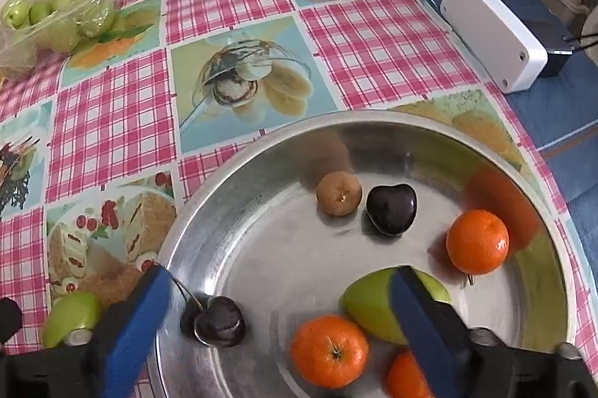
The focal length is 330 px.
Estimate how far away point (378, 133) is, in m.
0.187
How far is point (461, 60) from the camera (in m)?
0.241
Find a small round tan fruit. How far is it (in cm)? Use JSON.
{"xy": [338, 192], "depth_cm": 17.9}
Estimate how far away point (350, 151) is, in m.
0.195
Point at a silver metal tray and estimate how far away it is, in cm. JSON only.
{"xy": [250, 238], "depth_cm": 19.3}
